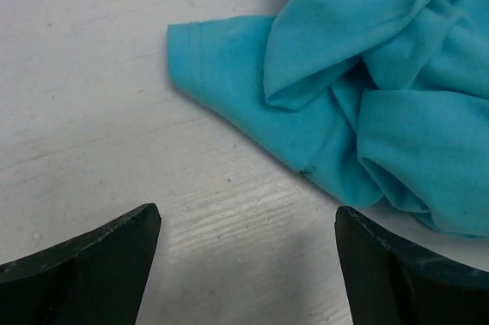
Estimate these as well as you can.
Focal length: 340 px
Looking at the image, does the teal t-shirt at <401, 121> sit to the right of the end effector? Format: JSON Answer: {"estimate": true}
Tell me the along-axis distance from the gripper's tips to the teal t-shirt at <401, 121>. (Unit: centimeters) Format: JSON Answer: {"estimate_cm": 2.7}
